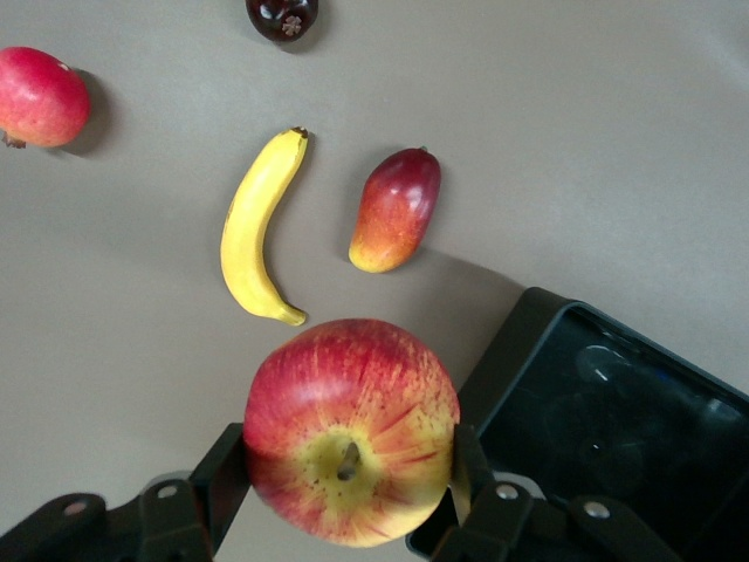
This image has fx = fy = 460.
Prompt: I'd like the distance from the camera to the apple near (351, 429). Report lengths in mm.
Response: The camera is 129 mm from the apple near (351, 429).

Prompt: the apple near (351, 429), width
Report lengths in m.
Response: It's about 0.064 m across.

